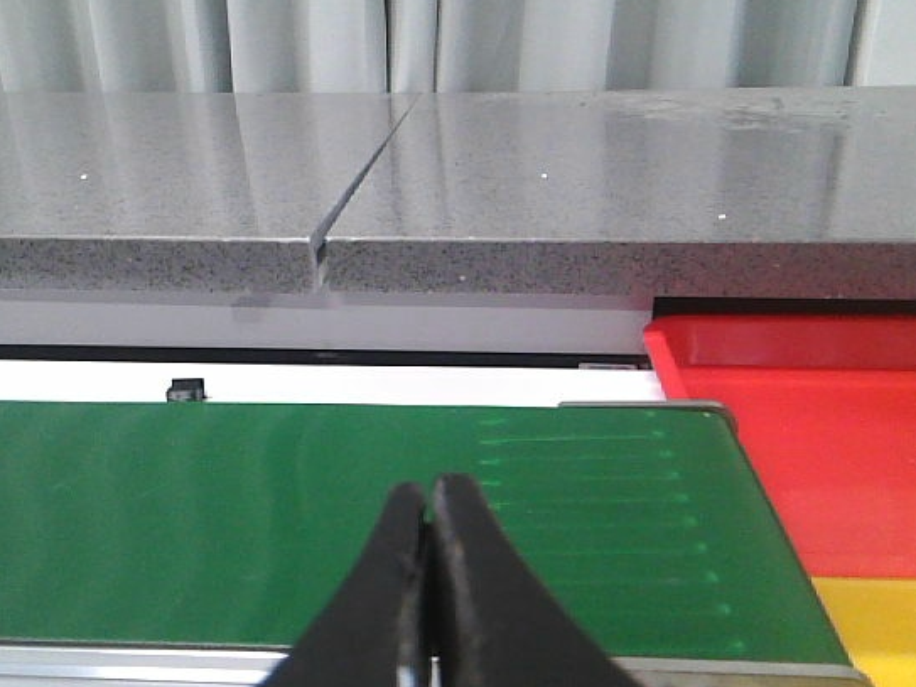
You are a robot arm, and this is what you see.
shift to point the fingers at the yellow tray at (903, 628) ... Right: 185 mm, down: 160 mm
approach-axis distance from the fingertips to the yellow tray ... 170 mm
the green conveyor belt L-R distance from jaws ... Left: 145 mm
the green conveyor belt forward distance from tips along the approach axis ... 170 mm
